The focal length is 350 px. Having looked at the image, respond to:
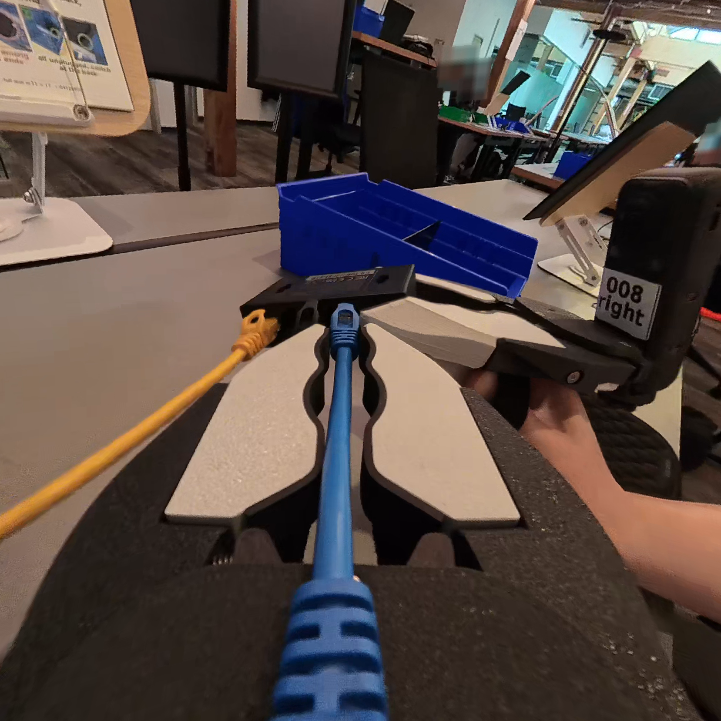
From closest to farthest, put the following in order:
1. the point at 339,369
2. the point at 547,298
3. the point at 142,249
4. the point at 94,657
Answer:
the point at 94,657 < the point at 339,369 < the point at 142,249 < the point at 547,298

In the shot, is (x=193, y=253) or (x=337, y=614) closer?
(x=337, y=614)

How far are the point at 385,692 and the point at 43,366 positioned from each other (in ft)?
1.08

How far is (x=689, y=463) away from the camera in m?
1.41

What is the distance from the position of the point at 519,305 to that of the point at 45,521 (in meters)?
0.29

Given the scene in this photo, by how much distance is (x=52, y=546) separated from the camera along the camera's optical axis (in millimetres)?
180

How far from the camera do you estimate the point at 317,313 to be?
0.15 m

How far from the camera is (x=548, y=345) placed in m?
0.15

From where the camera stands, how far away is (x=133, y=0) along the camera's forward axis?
0.72 m

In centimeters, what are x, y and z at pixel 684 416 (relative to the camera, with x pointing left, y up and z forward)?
(-132.0, -21.9, 149.4)

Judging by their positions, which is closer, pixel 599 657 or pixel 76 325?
pixel 599 657

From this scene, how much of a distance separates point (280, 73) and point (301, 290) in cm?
89.3

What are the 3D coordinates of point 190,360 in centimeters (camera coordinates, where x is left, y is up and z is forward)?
(14.9, 0.2, 30.0)

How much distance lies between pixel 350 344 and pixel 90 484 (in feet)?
0.65

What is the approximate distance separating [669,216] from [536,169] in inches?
75.27

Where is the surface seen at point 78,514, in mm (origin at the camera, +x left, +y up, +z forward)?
(159, -85, 194)

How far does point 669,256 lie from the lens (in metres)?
0.17

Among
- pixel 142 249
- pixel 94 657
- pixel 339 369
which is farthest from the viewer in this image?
pixel 142 249

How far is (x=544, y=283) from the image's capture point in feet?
2.15

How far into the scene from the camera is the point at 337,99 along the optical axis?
0.89 metres

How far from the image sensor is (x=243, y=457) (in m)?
0.07

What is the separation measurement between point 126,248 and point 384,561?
43.9 centimetres
